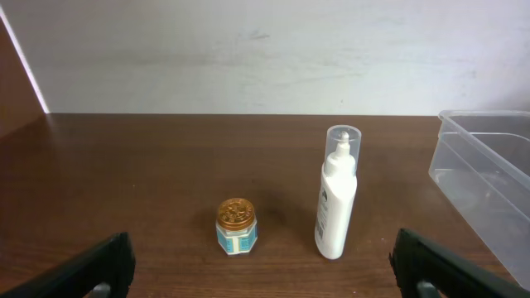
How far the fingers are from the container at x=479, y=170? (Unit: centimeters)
33cm
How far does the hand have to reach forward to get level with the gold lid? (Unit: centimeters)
14cm
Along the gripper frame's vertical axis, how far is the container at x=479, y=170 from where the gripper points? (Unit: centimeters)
9cm down
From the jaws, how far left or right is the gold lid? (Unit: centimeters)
3cm left
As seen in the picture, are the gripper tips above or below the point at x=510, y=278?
above
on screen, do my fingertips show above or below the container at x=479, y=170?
below
